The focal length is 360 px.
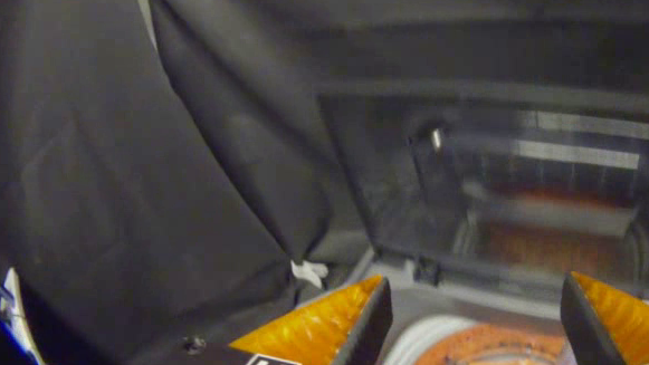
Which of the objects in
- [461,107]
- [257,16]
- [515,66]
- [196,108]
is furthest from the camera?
[196,108]

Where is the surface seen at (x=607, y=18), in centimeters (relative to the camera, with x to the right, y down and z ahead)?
(33.5, -24.2, 30.1)

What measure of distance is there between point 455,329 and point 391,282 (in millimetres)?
89

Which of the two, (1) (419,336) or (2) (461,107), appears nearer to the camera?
(2) (461,107)

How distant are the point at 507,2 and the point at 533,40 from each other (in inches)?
2.88

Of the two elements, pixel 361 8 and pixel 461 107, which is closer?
pixel 461 107

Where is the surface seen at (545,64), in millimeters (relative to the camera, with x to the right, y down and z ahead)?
(298, -192, 406)

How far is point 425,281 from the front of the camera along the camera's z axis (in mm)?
356

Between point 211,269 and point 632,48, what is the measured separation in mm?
1180

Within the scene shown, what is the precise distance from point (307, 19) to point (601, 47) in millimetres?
493

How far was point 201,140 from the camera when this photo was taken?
0.94 meters

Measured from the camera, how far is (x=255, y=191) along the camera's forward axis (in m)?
1.07

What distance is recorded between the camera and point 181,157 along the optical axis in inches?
36.32

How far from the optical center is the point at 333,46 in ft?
1.99

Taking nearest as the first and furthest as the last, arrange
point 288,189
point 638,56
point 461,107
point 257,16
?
point 461,107, point 638,56, point 257,16, point 288,189

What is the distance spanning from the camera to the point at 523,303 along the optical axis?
0.29 m

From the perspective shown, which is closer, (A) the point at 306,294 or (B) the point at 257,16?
(B) the point at 257,16

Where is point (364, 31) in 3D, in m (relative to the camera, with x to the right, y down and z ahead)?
(0.050, -0.280, 0.546)

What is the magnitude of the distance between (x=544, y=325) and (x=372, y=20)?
0.54 m

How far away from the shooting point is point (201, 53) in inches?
32.95

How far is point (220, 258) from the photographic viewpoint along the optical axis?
1.06m

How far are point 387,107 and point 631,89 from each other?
39.7cm

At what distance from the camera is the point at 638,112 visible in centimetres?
13.7
